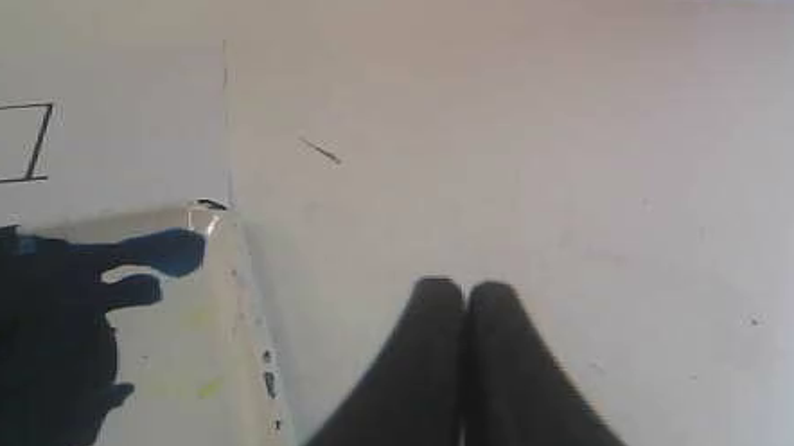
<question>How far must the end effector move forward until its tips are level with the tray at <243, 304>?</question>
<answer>Depth-wise, along the approach, the tray at <243, 304> lies in front of the fingers by 23.3 cm.</answer>
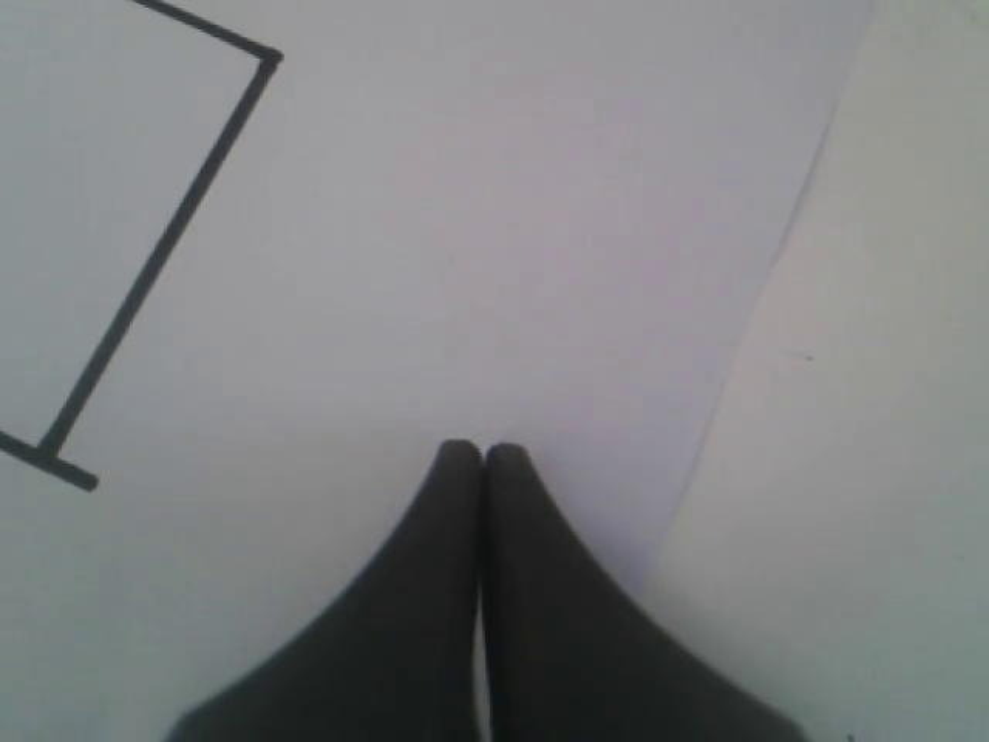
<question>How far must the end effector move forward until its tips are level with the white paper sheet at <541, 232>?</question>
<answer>Depth-wise, along the approach, the white paper sheet at <541, 232> lies in front of the fingers by 3.9 cm.</answer>
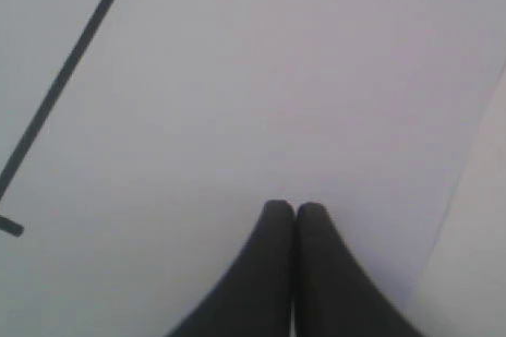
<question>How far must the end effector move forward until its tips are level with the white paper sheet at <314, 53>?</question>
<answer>Depth-wise, along the approach, the white paper sheet at <314, 53> lies in front of the fingers by 3.9 cm.</answer>
